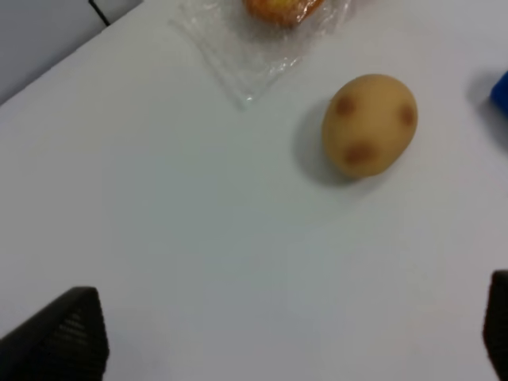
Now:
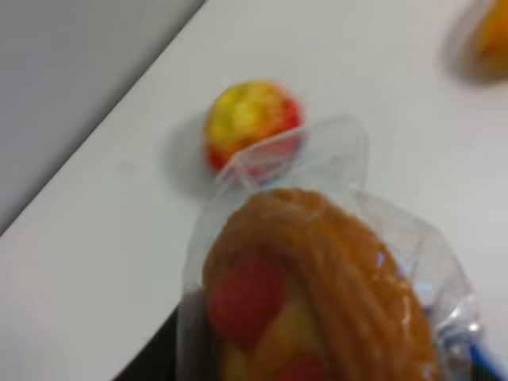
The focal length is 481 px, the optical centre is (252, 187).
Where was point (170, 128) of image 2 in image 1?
out of view
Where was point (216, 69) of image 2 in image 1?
out of view
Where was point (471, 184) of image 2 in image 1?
out of view
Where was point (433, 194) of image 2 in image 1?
out of view
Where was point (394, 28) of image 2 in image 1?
out of view
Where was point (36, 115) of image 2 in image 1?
out of view
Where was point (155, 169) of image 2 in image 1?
out of view
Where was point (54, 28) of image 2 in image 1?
out of view
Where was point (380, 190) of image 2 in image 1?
out of view
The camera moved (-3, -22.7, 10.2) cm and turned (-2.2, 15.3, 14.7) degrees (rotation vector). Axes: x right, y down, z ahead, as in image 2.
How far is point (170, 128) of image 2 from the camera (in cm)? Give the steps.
Same point in image 1: out of view, so can't triangulate
Depth by eye ≈ 34.5 cm
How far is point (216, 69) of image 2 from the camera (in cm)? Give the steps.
Same point in image 1: out of view, so can't triangulate
Depth by eye ≈ 35.6 cm
